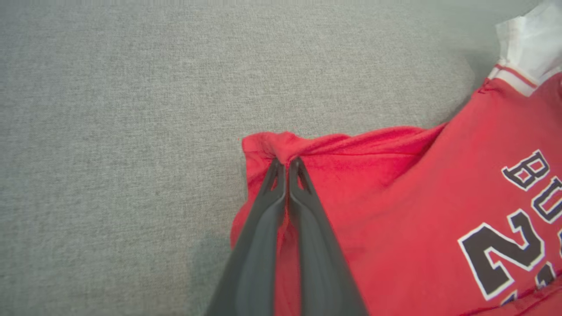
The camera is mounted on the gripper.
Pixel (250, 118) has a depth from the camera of 15.4 centimetres.
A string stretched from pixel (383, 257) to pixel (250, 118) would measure 12.6 centimetres.
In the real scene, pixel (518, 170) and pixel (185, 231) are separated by 27.3 centimetres, point to point.
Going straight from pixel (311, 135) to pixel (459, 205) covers 12.5 centimetres.
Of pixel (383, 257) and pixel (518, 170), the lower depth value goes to pixel (383, 257).
